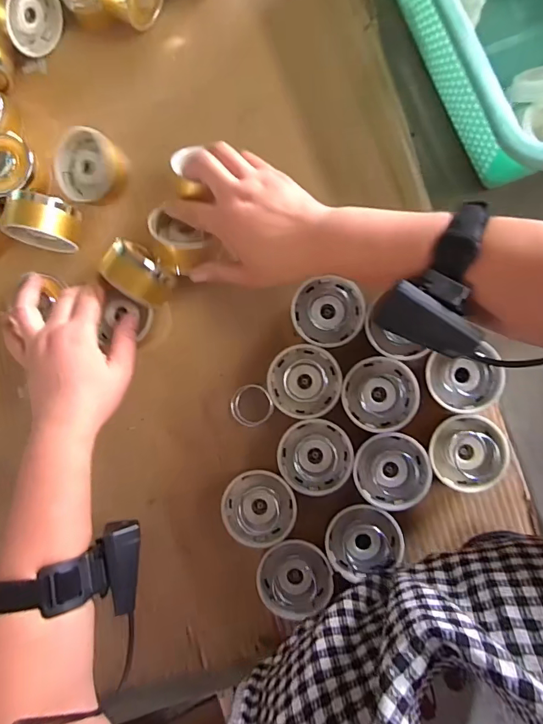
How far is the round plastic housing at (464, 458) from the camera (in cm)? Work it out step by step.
Edge pixels: (428, 452), (510, 452)
Actual span ≈ 7.5 cm
Apparent span = 510 - 428 = 82 px
Focal length ≈ 440 px
Depth = focal length · actual span / apparent span = 440 · 7.5 / 82 = 40.2 cm
